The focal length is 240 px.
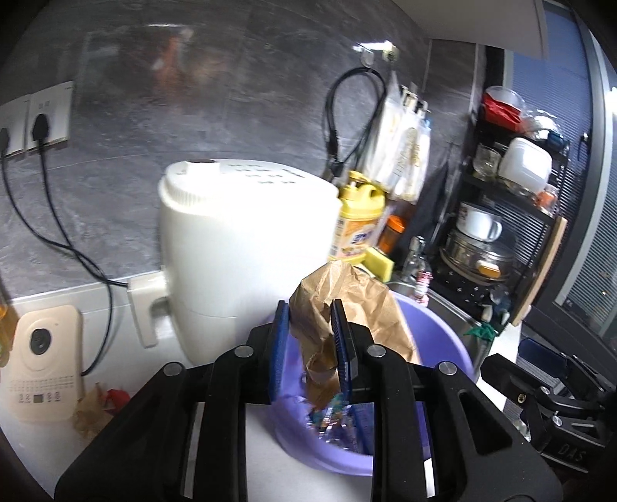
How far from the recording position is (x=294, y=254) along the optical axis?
0.761 feet

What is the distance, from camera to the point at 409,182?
589 millimetres

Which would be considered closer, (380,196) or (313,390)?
(313,390)

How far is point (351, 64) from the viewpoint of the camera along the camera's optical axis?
402 millimetres

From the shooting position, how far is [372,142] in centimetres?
50.3

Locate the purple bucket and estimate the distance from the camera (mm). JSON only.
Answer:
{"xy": [444, 336], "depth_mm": 206}

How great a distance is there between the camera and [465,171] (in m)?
0.534

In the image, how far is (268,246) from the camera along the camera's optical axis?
0.209 meters

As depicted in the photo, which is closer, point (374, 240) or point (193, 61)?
point (193, 61)

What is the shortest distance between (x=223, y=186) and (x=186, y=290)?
107mm

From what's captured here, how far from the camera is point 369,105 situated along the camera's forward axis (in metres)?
0.492

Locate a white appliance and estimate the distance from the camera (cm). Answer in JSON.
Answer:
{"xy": [247, 239], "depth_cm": 19.4}

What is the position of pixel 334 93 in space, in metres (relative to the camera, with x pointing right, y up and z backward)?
(0.055, 0.323, -0.420)

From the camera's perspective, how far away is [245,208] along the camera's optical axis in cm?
18.4

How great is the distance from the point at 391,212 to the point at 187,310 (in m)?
0.671

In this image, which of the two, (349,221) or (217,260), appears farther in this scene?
(349,221)

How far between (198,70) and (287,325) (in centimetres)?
37.6

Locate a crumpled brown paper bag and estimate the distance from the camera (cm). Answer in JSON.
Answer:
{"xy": [347, 294], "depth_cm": 13.2}

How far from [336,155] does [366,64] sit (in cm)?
24.6

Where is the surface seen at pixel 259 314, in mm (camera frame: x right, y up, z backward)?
(-50, -70, -238)
